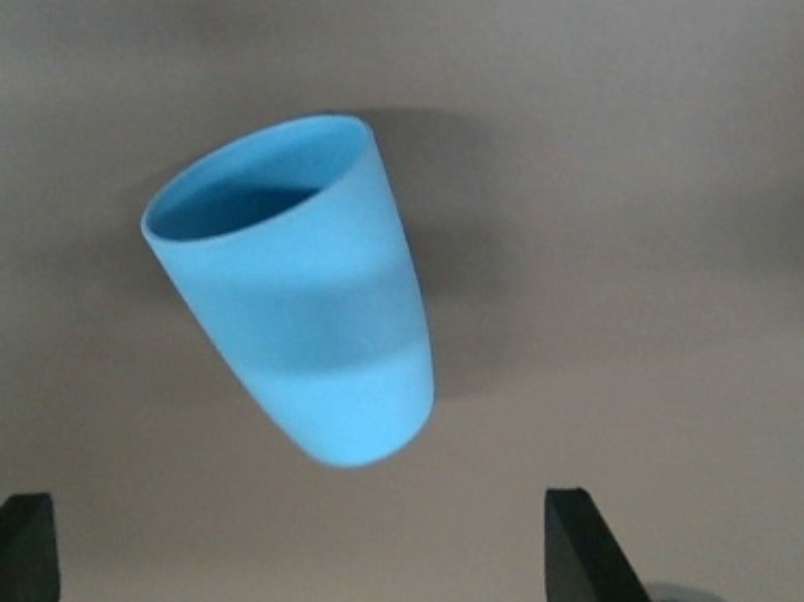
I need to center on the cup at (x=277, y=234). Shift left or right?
left

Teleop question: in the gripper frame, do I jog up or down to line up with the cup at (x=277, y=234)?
up

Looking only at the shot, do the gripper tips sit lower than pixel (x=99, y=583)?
no

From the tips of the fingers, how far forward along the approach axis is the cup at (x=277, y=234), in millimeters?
74 millimeters

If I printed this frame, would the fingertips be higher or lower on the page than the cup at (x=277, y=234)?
lower

